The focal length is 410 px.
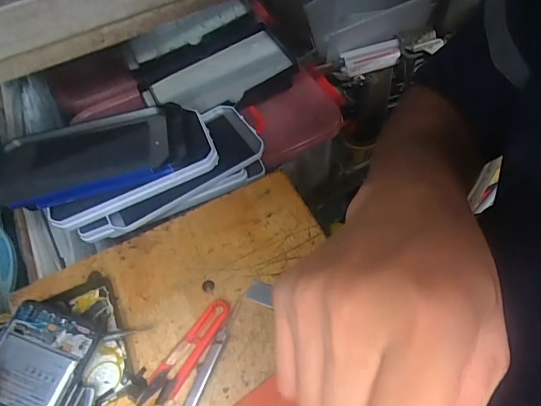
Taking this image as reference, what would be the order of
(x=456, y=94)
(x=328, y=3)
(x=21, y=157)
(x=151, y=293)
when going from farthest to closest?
1. (x=328, y=3)
2. (x=21, y=157)
3. (x=151, y=293)
4. (x=456, y=94)

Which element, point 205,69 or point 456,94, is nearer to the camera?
point 456,94

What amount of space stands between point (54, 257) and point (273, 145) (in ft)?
0.939

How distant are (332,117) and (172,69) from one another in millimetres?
215

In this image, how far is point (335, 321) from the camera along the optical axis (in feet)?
0.448

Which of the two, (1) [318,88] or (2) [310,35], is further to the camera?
(2) [310,35]

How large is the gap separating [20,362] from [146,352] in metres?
0.088

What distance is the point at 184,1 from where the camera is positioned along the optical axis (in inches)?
9.86

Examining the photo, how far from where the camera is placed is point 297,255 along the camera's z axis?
0.373 metres

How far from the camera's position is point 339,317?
0.136 meters

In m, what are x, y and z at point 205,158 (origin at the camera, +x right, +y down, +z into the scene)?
(-0.064, -0.045, 0.413)

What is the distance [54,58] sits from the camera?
0.246 m

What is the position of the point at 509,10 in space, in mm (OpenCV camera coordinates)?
(158, -127, 257)

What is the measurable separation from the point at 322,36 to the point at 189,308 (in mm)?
477

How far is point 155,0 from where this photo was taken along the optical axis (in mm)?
244

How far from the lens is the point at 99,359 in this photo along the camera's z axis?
0.341 m

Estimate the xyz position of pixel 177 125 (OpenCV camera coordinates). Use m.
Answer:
(-0.098, -0.083, 0.441)

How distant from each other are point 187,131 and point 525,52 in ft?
1.030

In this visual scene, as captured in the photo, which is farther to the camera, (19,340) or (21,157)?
(21,157)

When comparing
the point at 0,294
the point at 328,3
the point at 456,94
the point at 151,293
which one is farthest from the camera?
the point at 328,3

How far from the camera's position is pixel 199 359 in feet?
1.093

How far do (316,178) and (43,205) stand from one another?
12.90 inches

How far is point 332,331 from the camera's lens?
0.137 m
